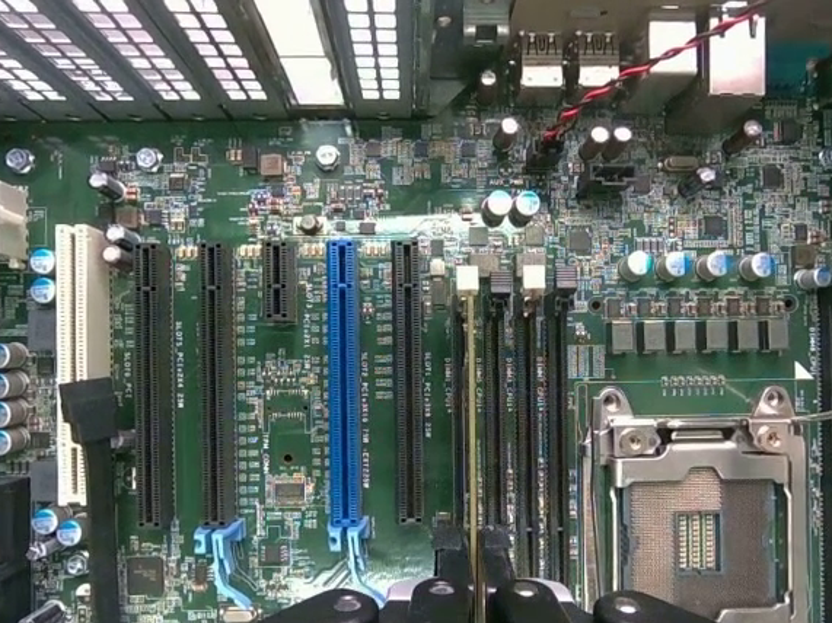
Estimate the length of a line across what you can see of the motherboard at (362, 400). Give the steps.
True span ~ 26.7 cm
Endpoints: (4, 412), (819, 386)
Span in pixels = sqrt((819 - 4)**2 + (412 - 386)**2) = 815 px
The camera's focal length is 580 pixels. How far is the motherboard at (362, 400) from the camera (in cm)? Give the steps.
Depth = focal length * true span / span in pixels = 580 * 26.7 / 815 = 19.0 cm
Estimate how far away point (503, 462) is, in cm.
18.8
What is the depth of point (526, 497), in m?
0.19
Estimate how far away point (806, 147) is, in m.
0.20
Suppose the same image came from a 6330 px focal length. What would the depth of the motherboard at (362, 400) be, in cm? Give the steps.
Depth = focal length * true span / span in pixels = 6330 * 26.7 / 815 = 207.4 cm
